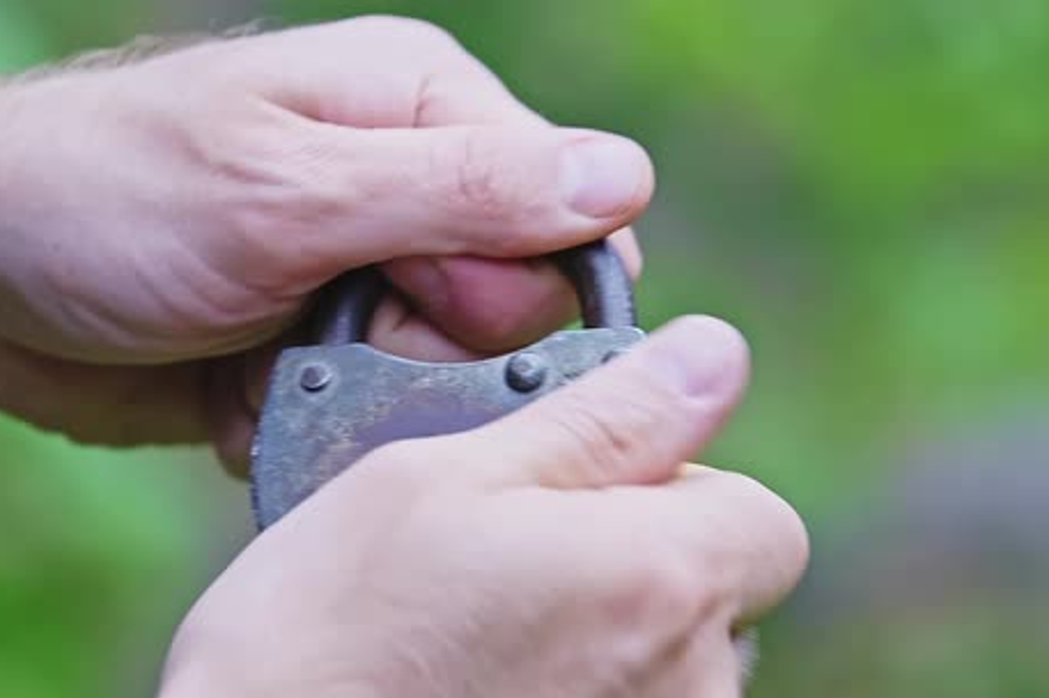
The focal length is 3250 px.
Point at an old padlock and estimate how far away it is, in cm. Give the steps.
Pixel: (416, 393)
Opposite edges: (255, 444), (632, 297)
Apparent size = sqrt((632 - 255)**2 + (444 - 297)**2) = 405 px
Actual size ~ 6.6 cm
Depth = focal length * actual size / apparent size = 3250 * 6.6 / 405 = 53.0 cm
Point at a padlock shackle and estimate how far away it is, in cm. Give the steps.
Pixel: (572, 262)
Opposite edges: (317, 311), (630, 281)
Apparent size = sqrt((630 - 317)**2 + (311 - 281)**2) = 314 px
Actual size ~ 5.4 cm
Depth = focal length * actual size / apparent size = 3250 * 5.4 / 314 = 55.9 cm
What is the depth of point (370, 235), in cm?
55.8
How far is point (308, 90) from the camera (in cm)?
57.7
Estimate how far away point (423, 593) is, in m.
0.471
